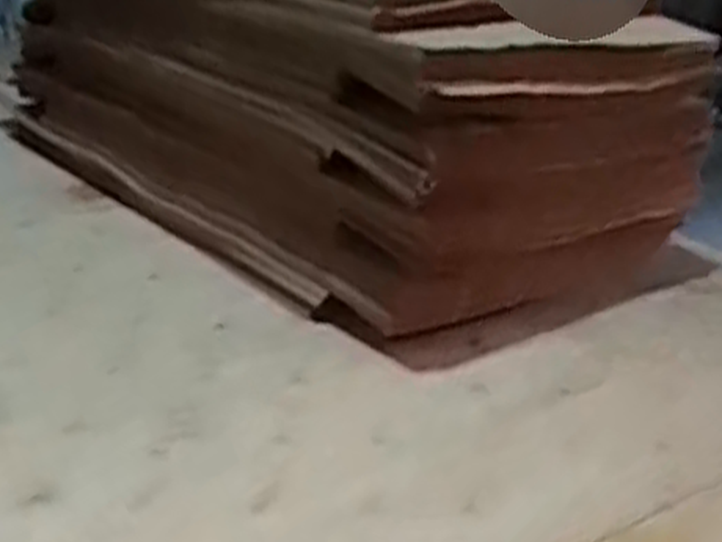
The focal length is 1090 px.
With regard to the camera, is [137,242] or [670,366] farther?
[137,242]

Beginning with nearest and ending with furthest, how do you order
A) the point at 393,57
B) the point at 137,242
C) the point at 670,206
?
1. the point at 393,57
2. the point at 670,206
3. the point at 137,242

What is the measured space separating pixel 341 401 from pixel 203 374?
129 millimetres

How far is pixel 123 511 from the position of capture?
0.702m

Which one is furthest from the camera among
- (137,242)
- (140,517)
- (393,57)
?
(137,242)

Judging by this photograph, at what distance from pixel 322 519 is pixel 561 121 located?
1.322 ft

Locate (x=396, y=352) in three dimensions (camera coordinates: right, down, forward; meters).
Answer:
(0.030, 0.070, 0.934)

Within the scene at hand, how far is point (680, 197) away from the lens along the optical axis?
3.355 feet

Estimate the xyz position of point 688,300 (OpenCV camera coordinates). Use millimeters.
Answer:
(313, 28, 1040)

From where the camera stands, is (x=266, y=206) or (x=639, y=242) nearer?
(x=639, y=242)

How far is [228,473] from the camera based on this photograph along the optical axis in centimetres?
74.8

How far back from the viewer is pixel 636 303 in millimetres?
1022

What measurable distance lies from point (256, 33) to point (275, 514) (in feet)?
1.924

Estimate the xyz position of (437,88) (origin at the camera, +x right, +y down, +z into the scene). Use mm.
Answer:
(56, -135, 811)

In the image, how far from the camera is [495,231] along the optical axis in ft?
3.049

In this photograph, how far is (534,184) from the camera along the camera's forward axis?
925 mm

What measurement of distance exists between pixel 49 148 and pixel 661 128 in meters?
0.742

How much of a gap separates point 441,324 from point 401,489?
24.2cm

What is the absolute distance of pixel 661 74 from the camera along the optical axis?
94.7cm

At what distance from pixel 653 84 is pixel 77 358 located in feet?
1.805

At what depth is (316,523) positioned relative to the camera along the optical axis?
2.275ft

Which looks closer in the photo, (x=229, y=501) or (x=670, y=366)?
(x=229, y=501)

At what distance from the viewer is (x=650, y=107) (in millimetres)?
954
